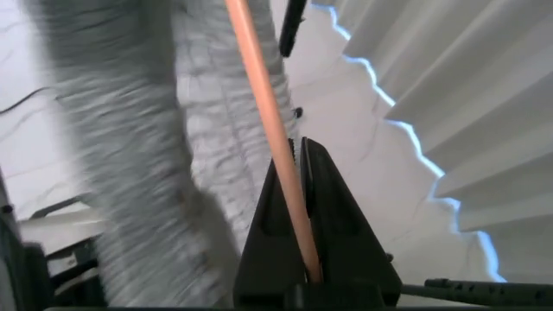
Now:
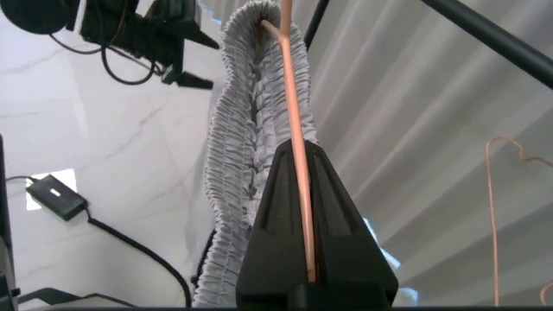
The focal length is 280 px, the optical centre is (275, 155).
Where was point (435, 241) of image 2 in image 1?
[493, 150]
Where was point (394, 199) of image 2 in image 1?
[449, 101]
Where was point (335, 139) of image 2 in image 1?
[382, 30]
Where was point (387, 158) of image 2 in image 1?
[448, 51]
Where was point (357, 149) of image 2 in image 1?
[409, 42]
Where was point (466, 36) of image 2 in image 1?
out of view
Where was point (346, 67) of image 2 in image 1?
out of view
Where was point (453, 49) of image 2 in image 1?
out of view
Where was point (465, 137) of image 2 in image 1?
out of view
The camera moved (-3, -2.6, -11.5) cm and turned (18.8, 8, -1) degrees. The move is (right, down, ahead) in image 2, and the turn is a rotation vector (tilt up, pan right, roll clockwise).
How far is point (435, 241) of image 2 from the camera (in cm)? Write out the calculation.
Same point in image 1: (493, 150)
Lens distortion: small
With the camera's turn undone = (493, 150) rotated by (-18.8, -8, 1) degrees = (444, 244)
Shift in x = 444 − 435 = 9 px, too small to triangulate
Estimated depth ≈ 116.1 cm
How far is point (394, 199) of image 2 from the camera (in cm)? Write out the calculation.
Same point in image 1: (449, 101)
Lens distortion: small
With the camera's turn undone = (449, 101) rotated by (-18.8, -8, 1) degrees = (398, 197)
Shift in x = 398 − 394 = 4 px, too small to triangulate
Estimated depth ≈ 127.9 cm
